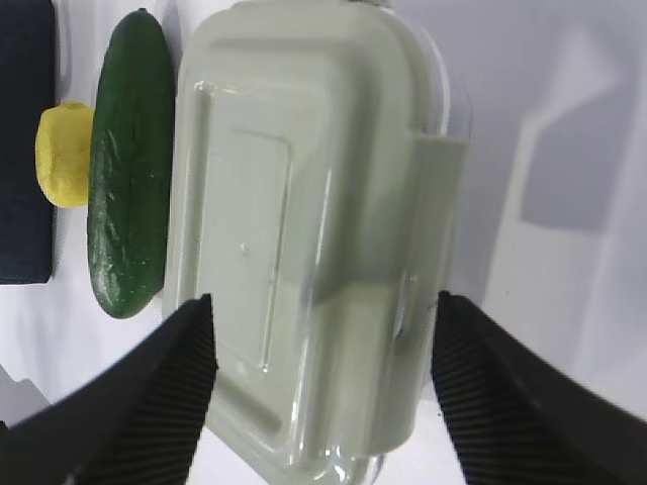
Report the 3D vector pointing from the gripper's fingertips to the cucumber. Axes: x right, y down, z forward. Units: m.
-0.101, -0.061, 0.143

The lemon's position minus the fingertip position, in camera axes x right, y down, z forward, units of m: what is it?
-0.161, -0.080, 0.190

